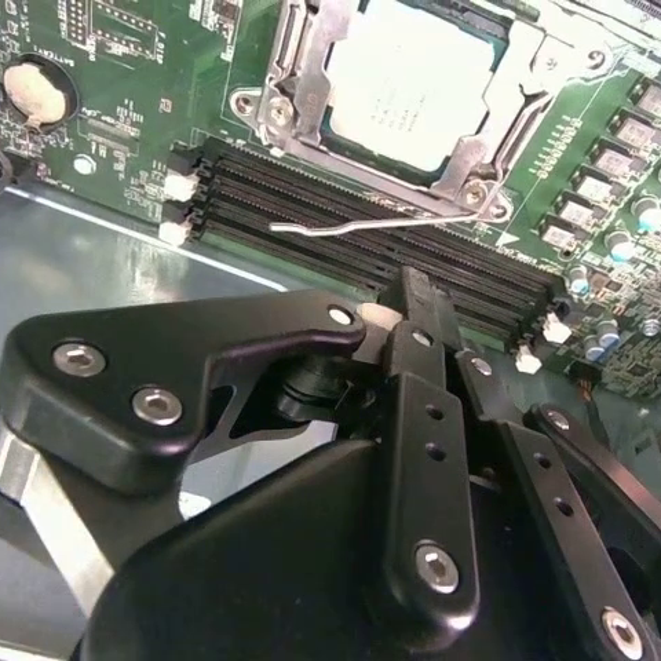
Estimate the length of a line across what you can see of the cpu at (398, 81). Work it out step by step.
Real span ≈ 4.9 cm
Endpoints: (334, 49), (480, 122)
Span in pixels = √((480 - 334)² + (122 - 49)²) = 163 px
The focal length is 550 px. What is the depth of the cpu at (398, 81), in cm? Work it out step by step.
Distance from the camera = focal length × real span / span in pixels = 550 × 4.9 / 163 = 16.5 cm
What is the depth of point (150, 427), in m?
0.066
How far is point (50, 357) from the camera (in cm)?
6.8
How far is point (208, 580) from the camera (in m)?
0.057
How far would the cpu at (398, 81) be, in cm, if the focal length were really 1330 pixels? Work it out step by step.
Distance from the camera = focal length × real span / span in pixels = 1330 × 4.9 / 163 = 40.0 cm
